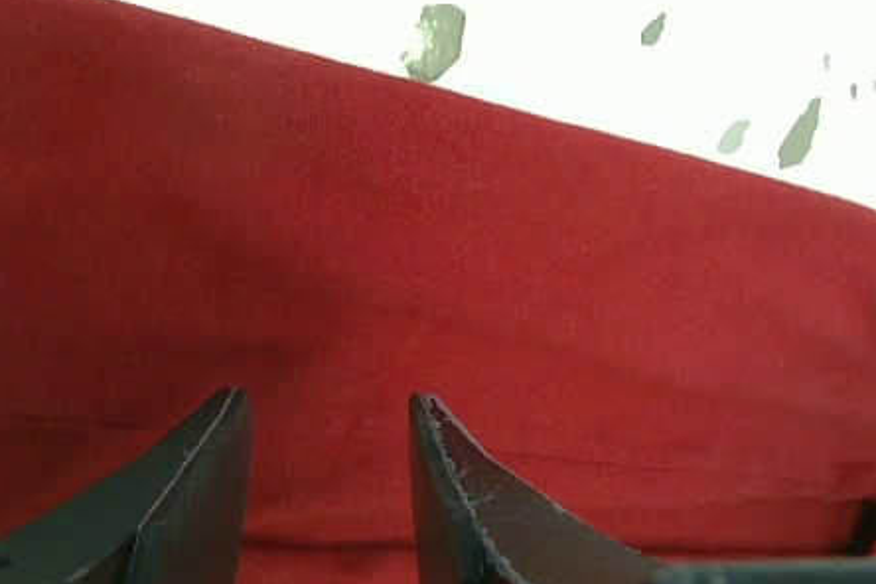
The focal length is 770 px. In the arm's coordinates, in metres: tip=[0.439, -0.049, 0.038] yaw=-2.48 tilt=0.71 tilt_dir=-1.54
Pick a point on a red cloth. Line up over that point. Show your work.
Red cloth: at (34, 214)
Where the gripper would land: (293, 373)
Offset right in the image ~ -0.047 m
Offset up in the image ~ 0.039 m
Image right, in the arm's axes = (cos(yaw), sin(yaw)) = (cos(-2.48), sin(-2.48)) = (-0.789, -0.614)
Image up, in the arm's axes = (-sin(yaw), cos(yaw)) = (0.614, -0.789)
Move = offset right * image right + offset up * image up = -0.047 * (-0.789, -0.614) + 0.039 * (0.614, -0.789) = (0.061, -0.002) m
Goal = tip + move = (0.439, -0.049) + (0.061, -0.002) = (0.500, -0.051) m
Distance to move = sqrt(0.061**2 + (-0.002)**2) = 0.061 m
Lined up before the move (within 0.02 m)? 0.061 >= 0.02, so no
